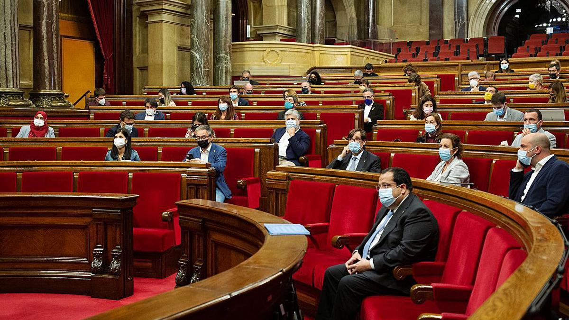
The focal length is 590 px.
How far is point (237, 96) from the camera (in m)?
7.750
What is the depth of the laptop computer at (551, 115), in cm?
552.3
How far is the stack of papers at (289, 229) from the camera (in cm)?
251.2
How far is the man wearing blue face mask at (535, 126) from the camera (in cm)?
440.6
